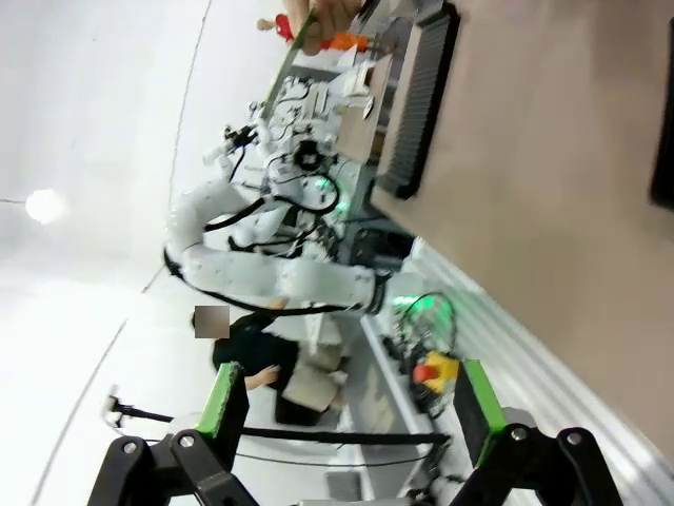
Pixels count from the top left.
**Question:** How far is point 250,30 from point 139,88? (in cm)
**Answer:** 171

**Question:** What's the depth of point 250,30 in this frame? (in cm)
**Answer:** 440

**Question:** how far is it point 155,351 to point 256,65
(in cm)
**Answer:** 387

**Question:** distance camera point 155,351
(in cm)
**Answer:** 369

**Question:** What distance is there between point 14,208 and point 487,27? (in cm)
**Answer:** 666

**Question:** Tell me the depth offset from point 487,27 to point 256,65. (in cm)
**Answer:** 407

